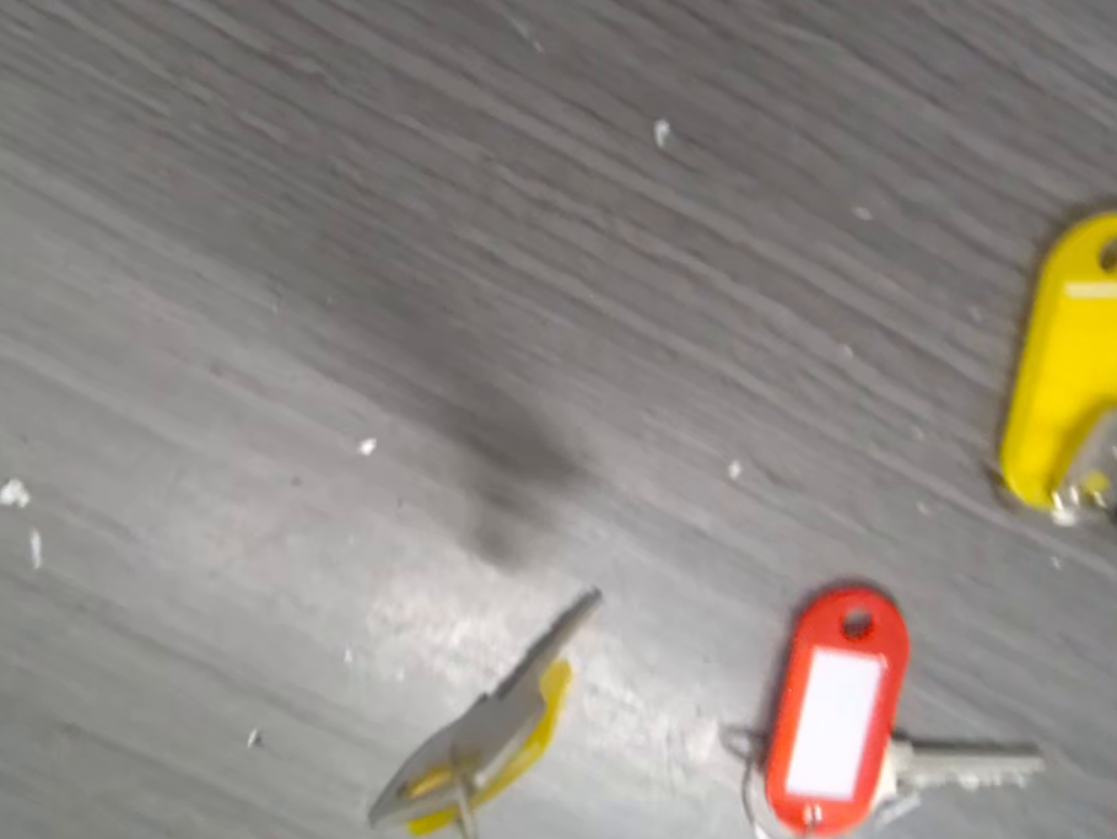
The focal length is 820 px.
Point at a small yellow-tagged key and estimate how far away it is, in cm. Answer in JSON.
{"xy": [1102, 288], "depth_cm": 13.8}
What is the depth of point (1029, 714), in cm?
16.5
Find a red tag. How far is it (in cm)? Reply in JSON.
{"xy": [850, 656], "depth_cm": 15.8}
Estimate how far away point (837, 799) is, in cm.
16.5
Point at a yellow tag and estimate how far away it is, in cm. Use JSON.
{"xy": [562, 672], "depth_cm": 16.3}
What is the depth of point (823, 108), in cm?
13.6
